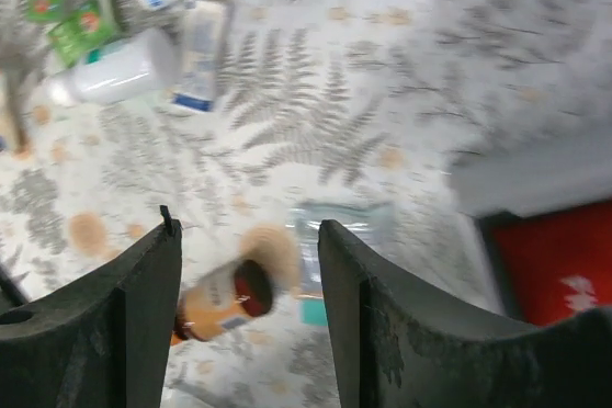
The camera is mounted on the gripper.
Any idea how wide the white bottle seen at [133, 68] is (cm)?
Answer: I'd put it at 4.0 cm.
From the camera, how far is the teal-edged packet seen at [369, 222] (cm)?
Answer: About 34.5 cm from the camera.
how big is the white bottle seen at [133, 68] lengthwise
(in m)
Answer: around 0.109 m
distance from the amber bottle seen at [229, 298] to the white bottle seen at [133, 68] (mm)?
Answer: About 183 mm apart.
